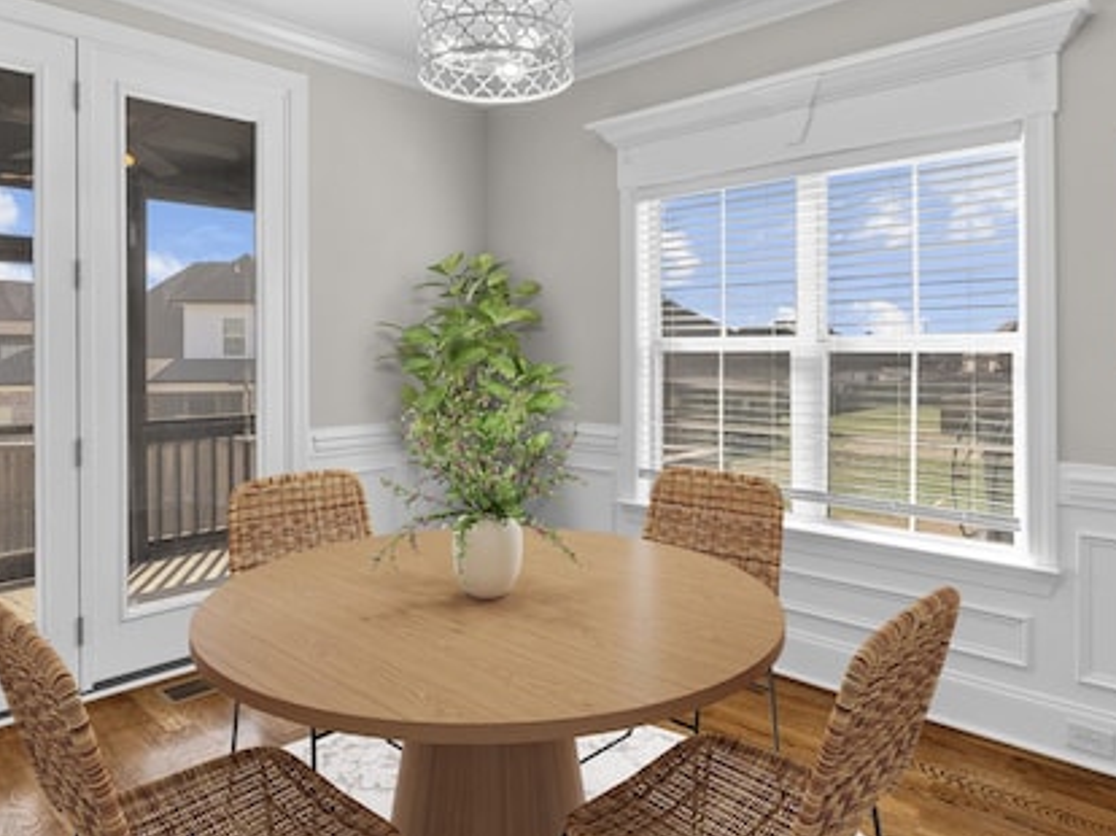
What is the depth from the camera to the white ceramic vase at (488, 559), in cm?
188.4
